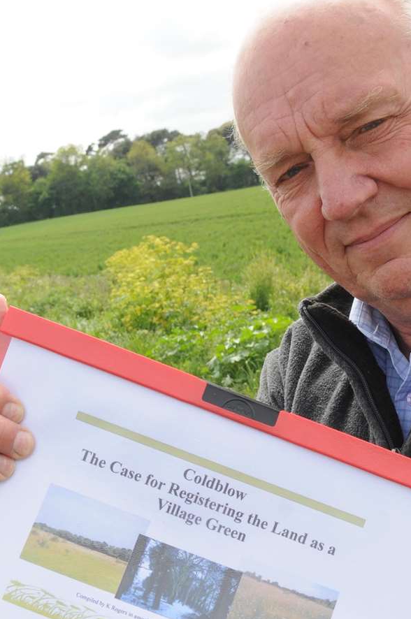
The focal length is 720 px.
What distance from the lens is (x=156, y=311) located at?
33.5ft

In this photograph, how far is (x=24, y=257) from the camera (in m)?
35.8

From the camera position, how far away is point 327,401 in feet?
5.71

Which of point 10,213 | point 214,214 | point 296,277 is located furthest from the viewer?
point 10,213

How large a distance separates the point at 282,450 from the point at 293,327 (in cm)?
98

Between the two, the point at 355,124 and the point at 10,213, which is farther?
the point at 10,213

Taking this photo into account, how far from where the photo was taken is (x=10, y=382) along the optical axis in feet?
3.79

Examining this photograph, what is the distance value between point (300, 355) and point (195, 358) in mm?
5129

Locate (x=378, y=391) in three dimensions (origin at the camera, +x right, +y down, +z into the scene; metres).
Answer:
(0.38, 0.18, 1.58)

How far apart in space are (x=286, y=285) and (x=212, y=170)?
154 feet

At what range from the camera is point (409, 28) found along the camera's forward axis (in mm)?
1662

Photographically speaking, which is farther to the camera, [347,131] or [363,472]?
[347,131]

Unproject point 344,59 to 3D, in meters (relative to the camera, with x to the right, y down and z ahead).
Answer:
(0.30, -0.53, 1.61)

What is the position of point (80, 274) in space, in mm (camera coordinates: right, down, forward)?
(-4244, -1124, 25158)

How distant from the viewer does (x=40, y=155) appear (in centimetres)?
7235

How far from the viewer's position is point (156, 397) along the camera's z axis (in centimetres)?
113

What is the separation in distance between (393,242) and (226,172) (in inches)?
2141

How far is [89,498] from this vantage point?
3.62ft

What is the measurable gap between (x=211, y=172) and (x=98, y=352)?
5612 cm

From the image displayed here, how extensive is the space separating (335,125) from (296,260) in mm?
13620

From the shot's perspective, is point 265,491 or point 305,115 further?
point 305,115

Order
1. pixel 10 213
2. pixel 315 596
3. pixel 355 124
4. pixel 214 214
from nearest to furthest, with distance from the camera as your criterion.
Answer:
pixel 315 596
pixel 355 124
pixel 214 214
pixel 10 213

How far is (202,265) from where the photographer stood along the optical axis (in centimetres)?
1938
